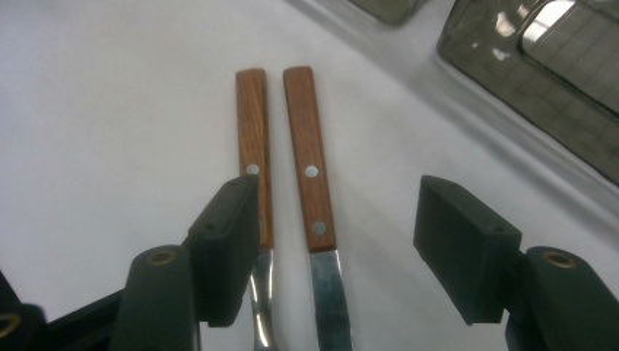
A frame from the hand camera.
The wooden-handled knife at column 310, row 157 and the matching fork at column 251, row 138 are 31 millimeters apart.
The camera is separated from the matching fork at column 251, row 138 by 158 millimeters.
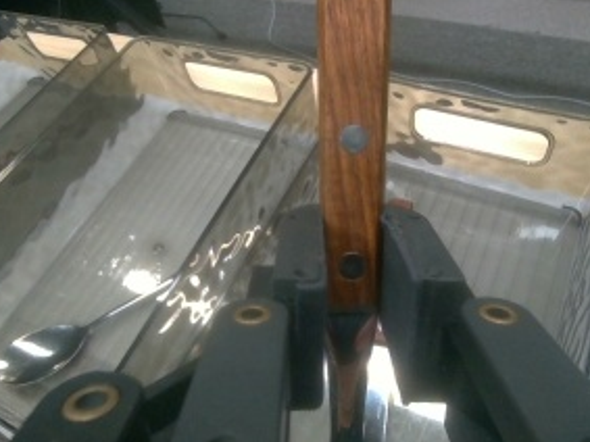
The spoon at column 51, row 347 and the surface at column 230, row 215 are 148 millimeters apart.
The camera is separated from the surface at column 230, row 215 by 250 millimeters.
